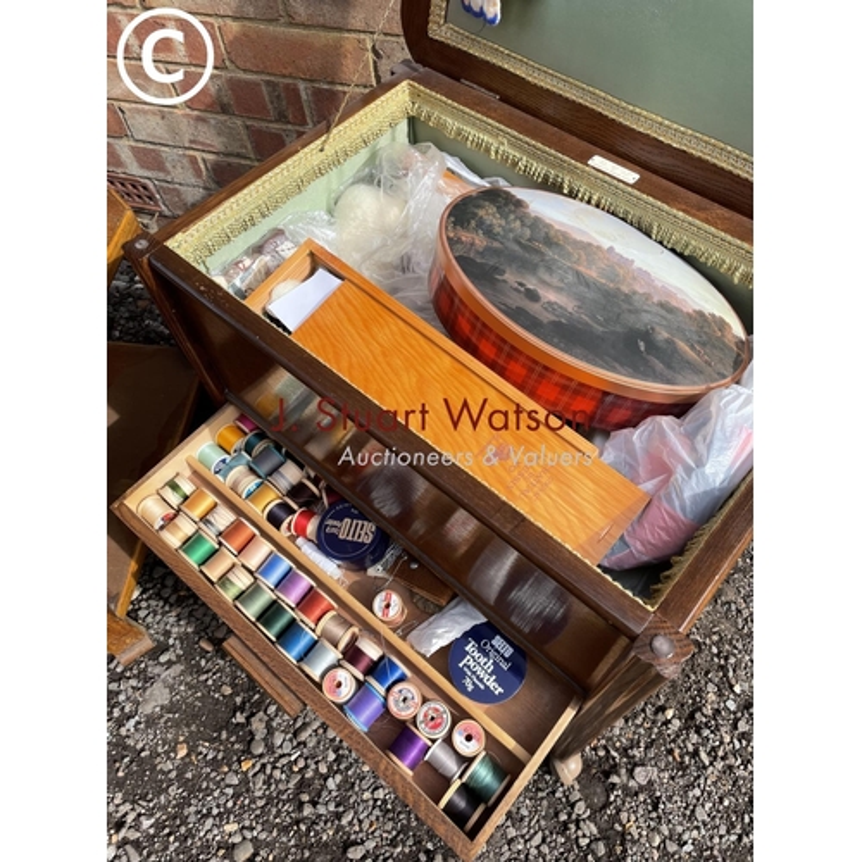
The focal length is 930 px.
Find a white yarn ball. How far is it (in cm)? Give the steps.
Position in the image: (366, 219)
Opposite edges: (342, 256), (385, 192)
Span in pixels = √((385 − 342)² + (256 − 192)²) = 77 px
Physical span ≈ 7.7 cm
Distance from the camera = focal length × physical span / span in pixels = 930 × 7.7 / 77 = 93.0 cm
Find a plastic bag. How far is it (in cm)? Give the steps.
Position in the image: (681, 471)
Opposite edges: (612, 568), (752, 362)
Span in pixels = √((752 − 612)² + (568 − 362)²) = 249 px
Physical span ≈ 19.8 cm
Distance from the camera = focal length × physical span / span in pixels = 930 × 19.8 / 249 = 74.0 cm
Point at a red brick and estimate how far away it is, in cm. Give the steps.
Position in the image: (299, 52)
Opposite edges: (224, 42), (369, 64)
Span in pixels = √((369 − 224)² + (64 − 42)²) = 147 px
Physical span ≈ 17.2 cm
Distance from the camera = focal length × physical span / span in pixels = 930 × 17.2 / 147 = 108.8 cm
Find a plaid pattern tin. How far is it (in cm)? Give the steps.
Position in the image: (537, 373)
Opposite edges: (433, 300), (681, 414)
Span in pixels = √((681 − 433)² + (414 − 300)²) = 273 px
Physical span ≈ 22.9 cm
Distance from the camera = focal length × physical span / span in pixels = 930 × 22.9 / 273 = 78.0 cm
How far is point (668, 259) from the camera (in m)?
0.829
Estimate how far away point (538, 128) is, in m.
0.870
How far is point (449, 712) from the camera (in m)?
0.820
